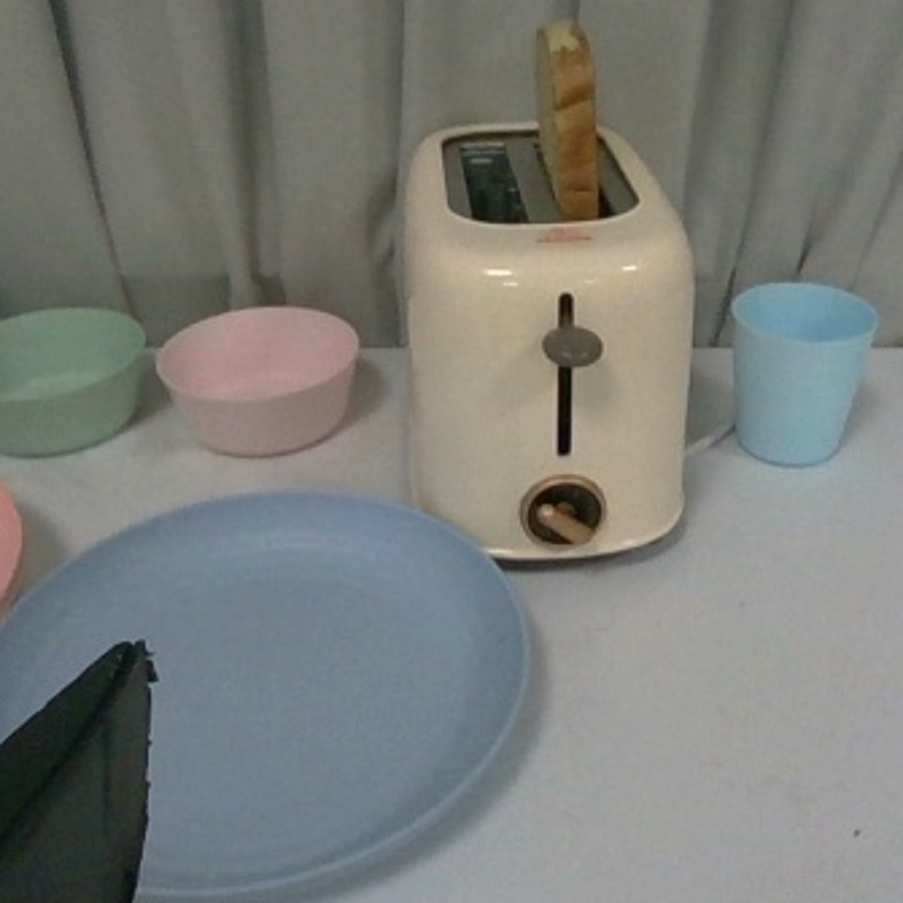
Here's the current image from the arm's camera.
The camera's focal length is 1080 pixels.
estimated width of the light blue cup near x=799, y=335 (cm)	6
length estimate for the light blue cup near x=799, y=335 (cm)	10
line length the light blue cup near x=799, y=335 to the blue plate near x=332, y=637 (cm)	32
